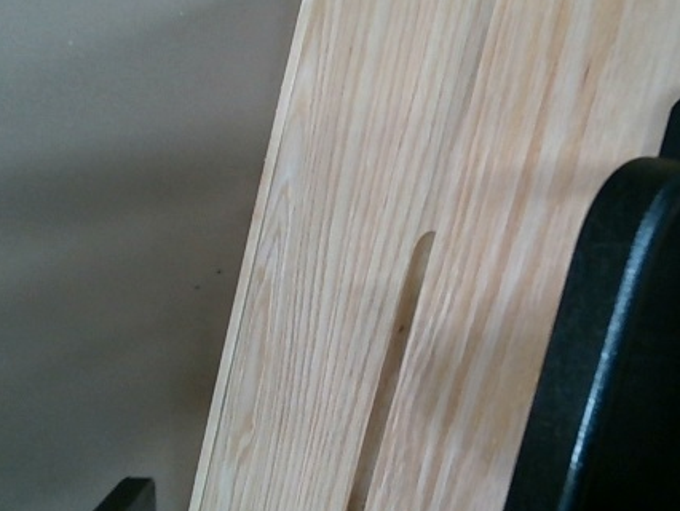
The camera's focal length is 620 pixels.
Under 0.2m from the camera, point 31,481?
No.
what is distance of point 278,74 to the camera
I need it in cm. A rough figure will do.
34cm.
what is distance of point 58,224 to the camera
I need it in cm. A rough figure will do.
30cm.
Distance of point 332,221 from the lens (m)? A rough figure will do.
0.27m.
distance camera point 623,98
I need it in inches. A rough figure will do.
6in.
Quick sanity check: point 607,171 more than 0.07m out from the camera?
Yes.
